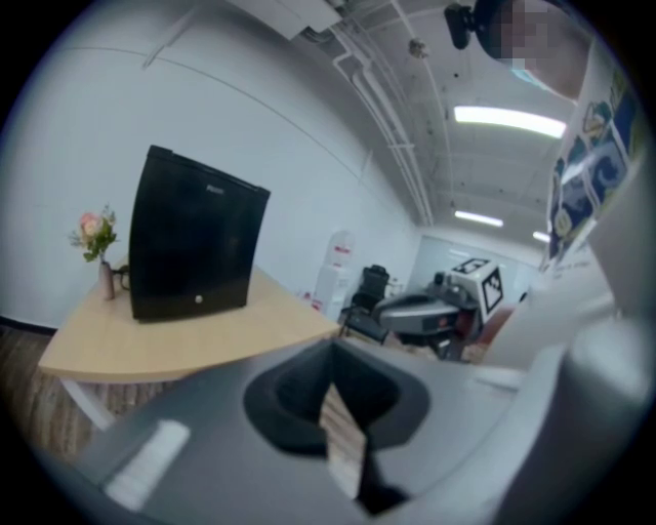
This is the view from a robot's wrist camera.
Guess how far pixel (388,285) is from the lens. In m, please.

2.82

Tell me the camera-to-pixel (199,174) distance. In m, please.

0.31

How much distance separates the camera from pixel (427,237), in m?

4.45

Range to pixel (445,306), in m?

0.17

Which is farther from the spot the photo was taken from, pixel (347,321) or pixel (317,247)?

pixel (317,247)

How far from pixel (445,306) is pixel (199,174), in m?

0.59

